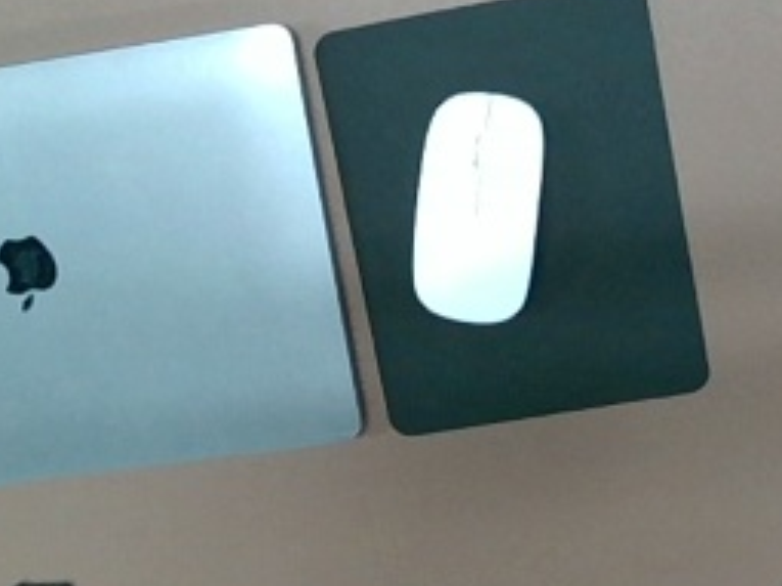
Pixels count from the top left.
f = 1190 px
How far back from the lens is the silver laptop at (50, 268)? Roughly 23.5in.
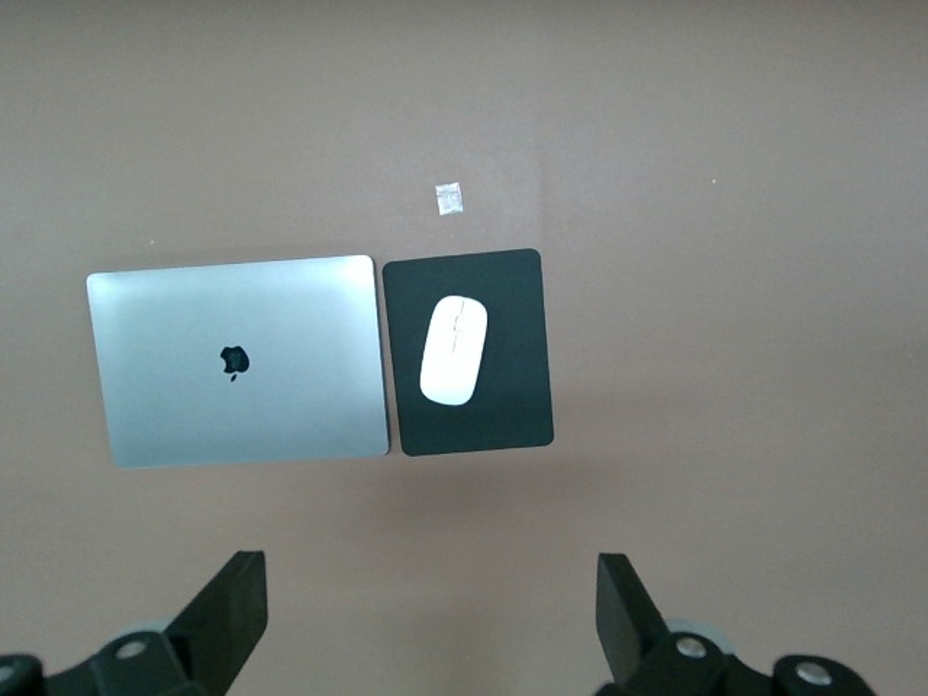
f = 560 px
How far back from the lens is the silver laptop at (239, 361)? Roughly 23.2in.
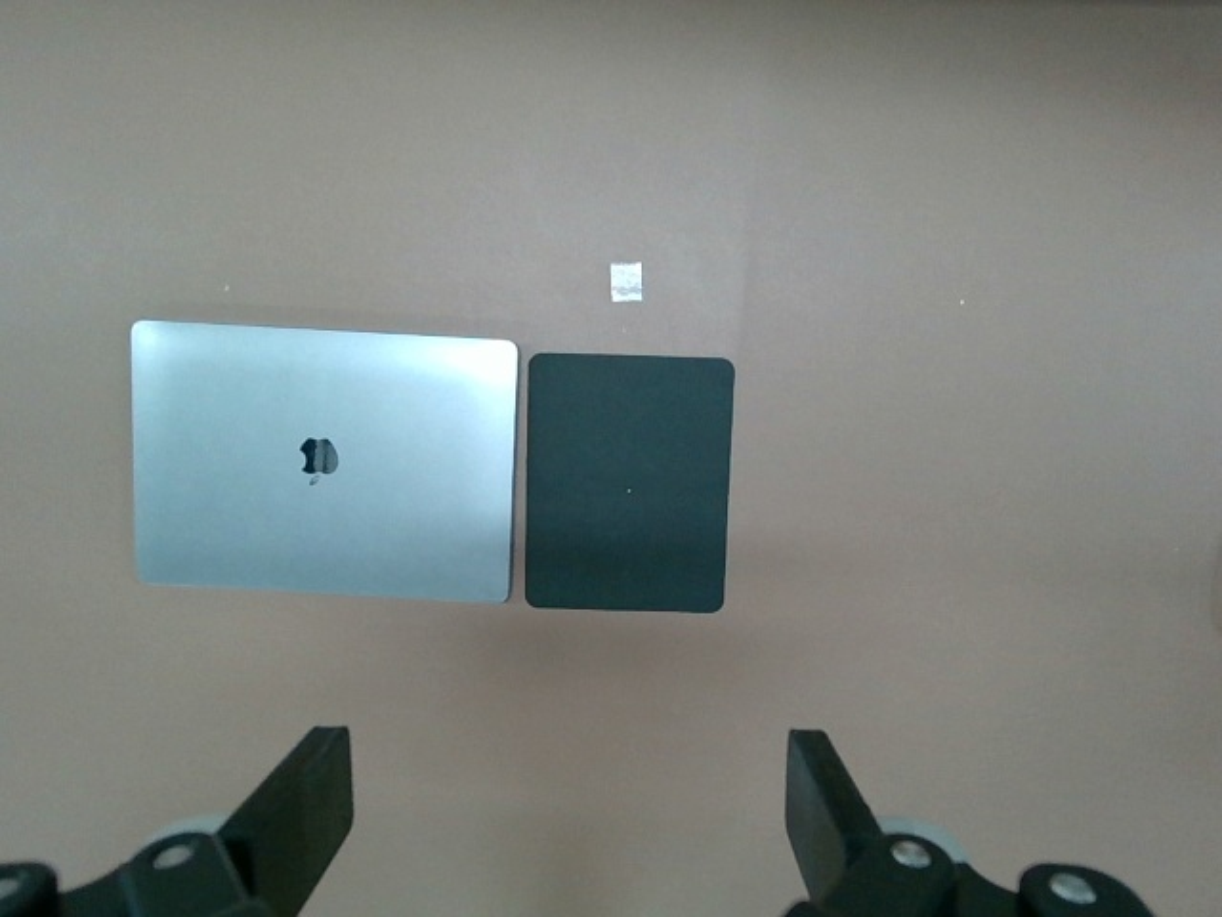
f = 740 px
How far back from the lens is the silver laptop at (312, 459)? Roughly 23.1in.
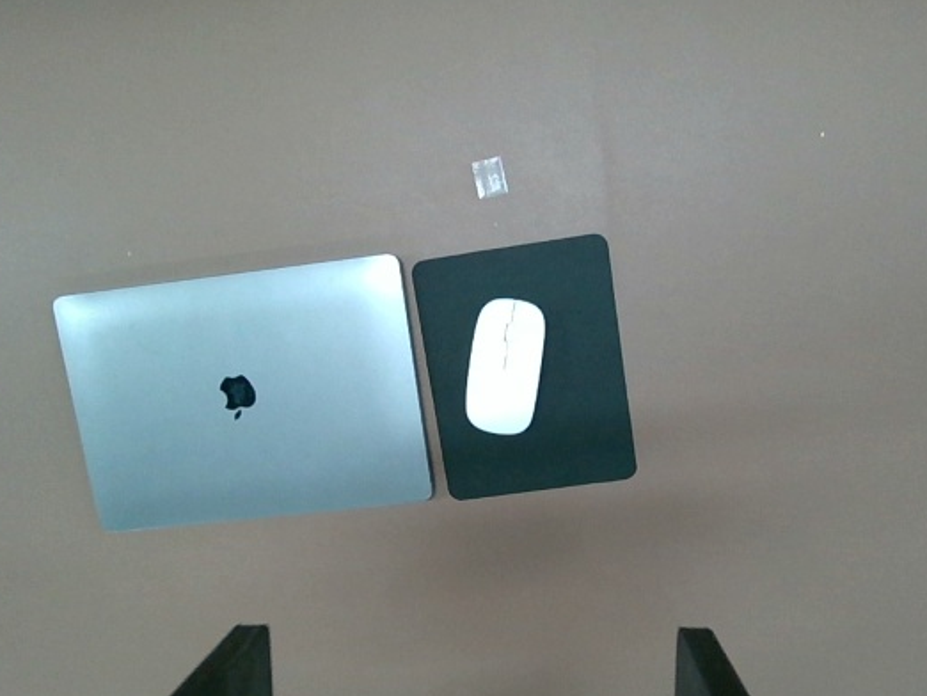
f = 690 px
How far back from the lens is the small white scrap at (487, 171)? Roughly 21.8in.
